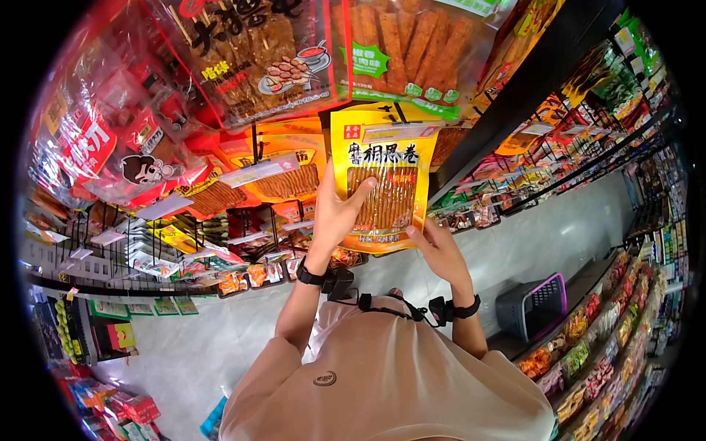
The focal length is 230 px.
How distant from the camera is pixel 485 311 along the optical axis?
155.9 cm

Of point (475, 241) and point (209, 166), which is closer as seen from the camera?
point (209, 166)

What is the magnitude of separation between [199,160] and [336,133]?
19.0 centimetres

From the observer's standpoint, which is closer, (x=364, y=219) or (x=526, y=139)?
(x=364, y=219)

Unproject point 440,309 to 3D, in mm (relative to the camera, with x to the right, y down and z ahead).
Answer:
(153, 172, 391)

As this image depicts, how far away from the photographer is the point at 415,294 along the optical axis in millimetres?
1699

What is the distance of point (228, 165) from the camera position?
32.2 cm

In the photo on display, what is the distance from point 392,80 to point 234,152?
0.252 meters

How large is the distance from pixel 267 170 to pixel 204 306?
1862 mm

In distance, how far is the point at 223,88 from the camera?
0.529 feet

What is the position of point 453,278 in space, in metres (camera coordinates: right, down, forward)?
(0.167, 0.105, 0.375)

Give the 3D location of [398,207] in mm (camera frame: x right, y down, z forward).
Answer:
(66, -22, 392)

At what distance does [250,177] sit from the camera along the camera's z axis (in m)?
0.262

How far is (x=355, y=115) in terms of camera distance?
0.976 ft

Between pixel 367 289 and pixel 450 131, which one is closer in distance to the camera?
pixel 450 131

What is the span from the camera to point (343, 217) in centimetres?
34.6

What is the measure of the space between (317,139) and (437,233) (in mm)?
257

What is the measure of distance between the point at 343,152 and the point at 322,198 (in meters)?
0.078

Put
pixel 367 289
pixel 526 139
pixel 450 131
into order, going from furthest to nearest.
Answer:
pixel 367 289 > pixel 526 139 > pixel 450 131

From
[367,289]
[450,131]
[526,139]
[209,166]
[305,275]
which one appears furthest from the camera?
[367,289]

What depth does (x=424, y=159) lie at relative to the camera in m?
0.361

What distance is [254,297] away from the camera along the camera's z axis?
1467 millimetres

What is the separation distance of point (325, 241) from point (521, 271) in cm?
209.2
